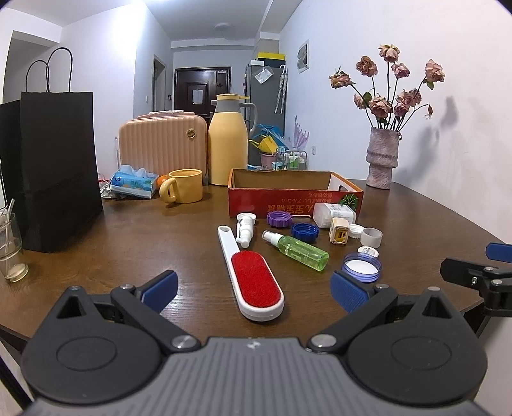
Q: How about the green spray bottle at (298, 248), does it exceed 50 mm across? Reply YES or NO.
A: NO
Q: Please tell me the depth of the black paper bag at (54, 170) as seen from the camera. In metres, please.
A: I'd estimate 0.360 m.
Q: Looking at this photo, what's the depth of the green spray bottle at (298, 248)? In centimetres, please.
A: The depth is 38.2 cm.
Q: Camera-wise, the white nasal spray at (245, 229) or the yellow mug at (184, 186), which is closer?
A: The white nasal spray, I think.
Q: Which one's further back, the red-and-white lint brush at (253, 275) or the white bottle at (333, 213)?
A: My answer is the white bottle.
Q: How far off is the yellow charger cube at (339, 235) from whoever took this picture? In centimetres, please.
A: Roughly 44.2 cm.
